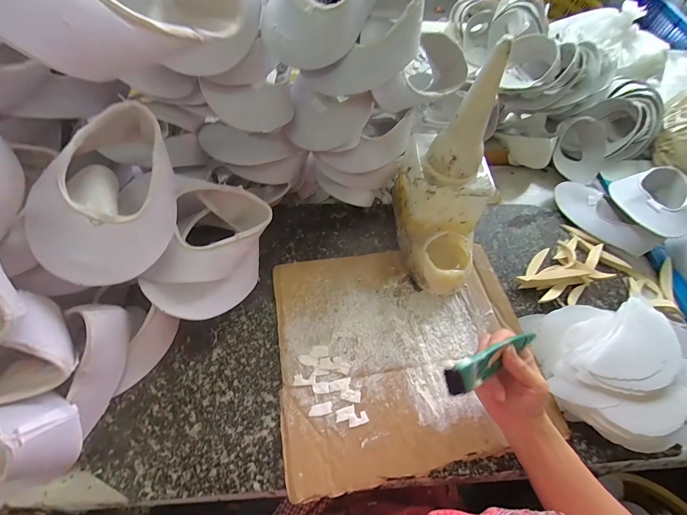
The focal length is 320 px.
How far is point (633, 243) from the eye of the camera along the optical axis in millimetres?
511

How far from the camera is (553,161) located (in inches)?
24.01

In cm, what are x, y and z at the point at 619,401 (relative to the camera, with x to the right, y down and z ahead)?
(31.3, 16.4, 36.0)

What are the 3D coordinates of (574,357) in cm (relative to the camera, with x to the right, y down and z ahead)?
(28.2, 12.2, 38.7)

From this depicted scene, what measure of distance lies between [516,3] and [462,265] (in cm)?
68.1

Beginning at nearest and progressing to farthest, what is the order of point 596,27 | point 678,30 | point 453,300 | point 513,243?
point 453,300 → point 513,243 → point 596,27 → point 678,30

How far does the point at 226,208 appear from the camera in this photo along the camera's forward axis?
16.22 inches

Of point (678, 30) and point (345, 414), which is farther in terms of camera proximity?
point (678, 30)

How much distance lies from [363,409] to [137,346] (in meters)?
0.273

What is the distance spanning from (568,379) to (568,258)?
7.54 inches

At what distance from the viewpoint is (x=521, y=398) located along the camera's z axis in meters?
0.321

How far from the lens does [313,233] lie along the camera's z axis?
0.495 meters

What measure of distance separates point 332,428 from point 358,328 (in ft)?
0.391

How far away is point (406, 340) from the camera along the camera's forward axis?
0.413m

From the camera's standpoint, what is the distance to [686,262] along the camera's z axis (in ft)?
1.677

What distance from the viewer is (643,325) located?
1.262 feet

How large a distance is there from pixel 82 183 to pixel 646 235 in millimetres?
748

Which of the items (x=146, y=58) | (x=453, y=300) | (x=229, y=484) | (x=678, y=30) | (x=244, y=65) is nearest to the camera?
(x=146, y=58)

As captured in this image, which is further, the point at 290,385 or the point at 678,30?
the point at 678,30

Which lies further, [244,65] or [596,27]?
[596,27]

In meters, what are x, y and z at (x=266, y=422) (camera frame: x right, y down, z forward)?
(-0.087, 0.188, 0.360)

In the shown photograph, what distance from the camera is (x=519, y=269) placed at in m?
0.488

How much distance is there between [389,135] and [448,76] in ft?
0.403
